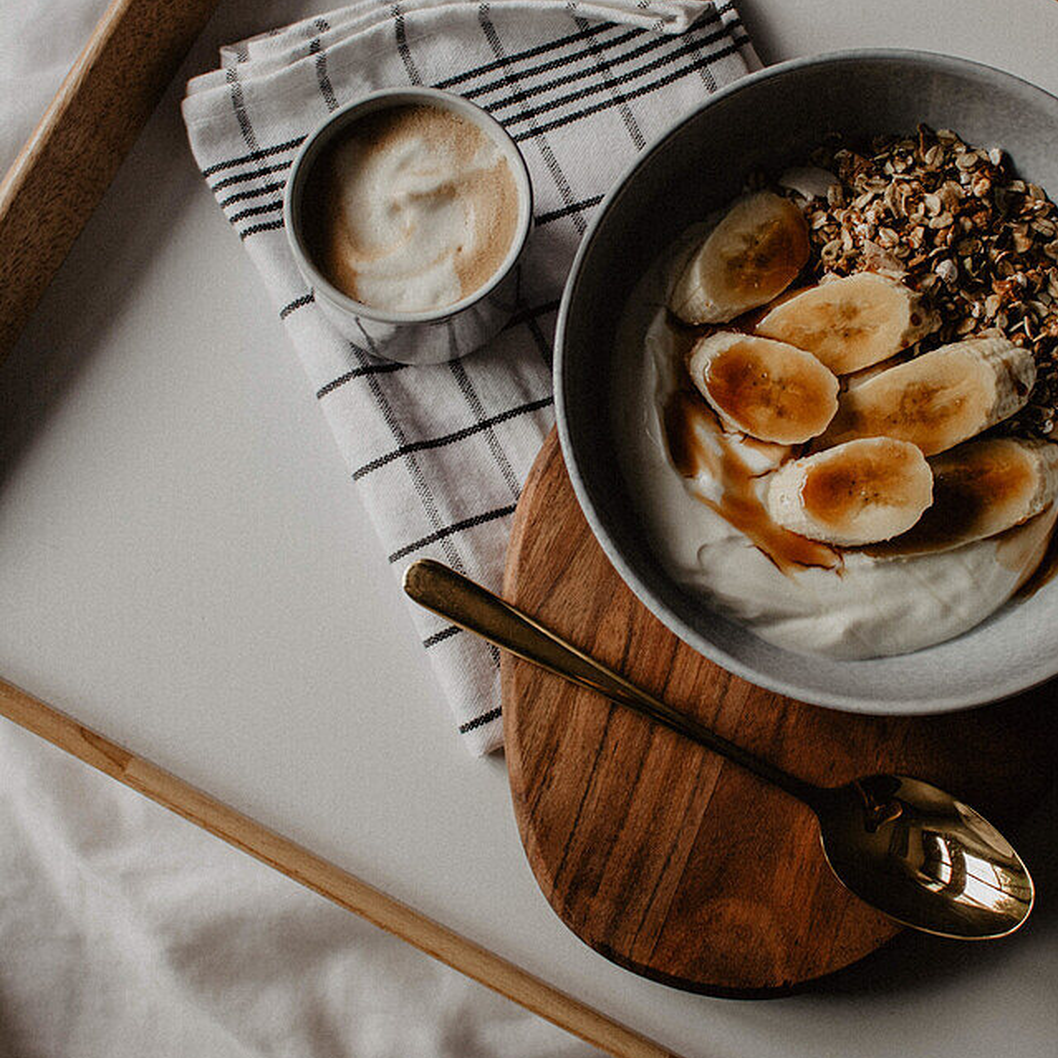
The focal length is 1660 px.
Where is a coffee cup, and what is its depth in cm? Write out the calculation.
Position in the image: (411, 224)
Edge pixels: (388, 93), (432, 363)
Span in the image = √((432 − 388)² + (363 − 93)²) = 274 px
Actual span ≈ 7.4 cm
Depth = focal length × actual span / span in the image = 1660 × 7.4 / 274 = 44.8 cm
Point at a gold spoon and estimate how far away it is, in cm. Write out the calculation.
Position in the image: (853, 817)
Edge pixels: (404, 575), (1022, 914)
Span in the image = √((1022 − 404)² + (914 − 575)²) = 705 px
Actual span ≈ 18.6 cm
Depth = focal length × actual span / span in the image = 1660 × 18.6 / 705 = 43.8 cm
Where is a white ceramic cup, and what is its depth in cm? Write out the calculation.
Position in the image: (418, 322)
Edge pixels: (370, 96), (439, 358)
Span in the image = √((439 − 370)² + (358 − 96)²) = 271 px
Actual span ≈ 7.3 cm
Depth = focal length × actual span / span in the image = 1660 × 7.3 / 271 = 44.7 cm
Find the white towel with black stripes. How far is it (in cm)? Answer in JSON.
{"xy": [577, 136], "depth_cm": 48.1}
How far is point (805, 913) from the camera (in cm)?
43.7
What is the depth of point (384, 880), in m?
0.46
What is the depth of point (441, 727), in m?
0.47
